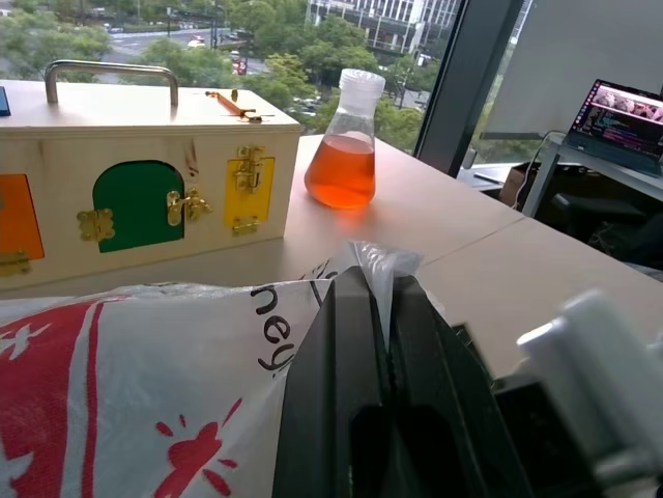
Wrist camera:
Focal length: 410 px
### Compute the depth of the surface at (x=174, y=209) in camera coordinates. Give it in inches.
The surface at (x=174, y=209) sits about 13.8 in away.

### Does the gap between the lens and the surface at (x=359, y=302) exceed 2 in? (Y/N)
Y.

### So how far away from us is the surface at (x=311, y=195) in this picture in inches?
It's roughly 21.5 in from the lens.

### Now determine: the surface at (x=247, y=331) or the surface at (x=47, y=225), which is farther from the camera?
The surface at (x=47, y=225) sits farther back.

